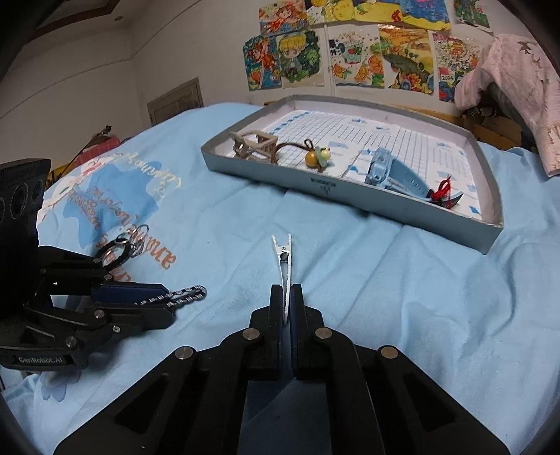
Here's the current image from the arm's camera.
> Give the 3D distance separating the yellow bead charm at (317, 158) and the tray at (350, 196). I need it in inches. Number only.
3.0
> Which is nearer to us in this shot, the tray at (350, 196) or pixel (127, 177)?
tray at (350, 196)
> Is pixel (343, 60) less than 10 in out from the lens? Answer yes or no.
no
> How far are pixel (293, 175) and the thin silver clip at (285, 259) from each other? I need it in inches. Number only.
3.5
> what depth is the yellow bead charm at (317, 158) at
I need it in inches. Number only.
8.9
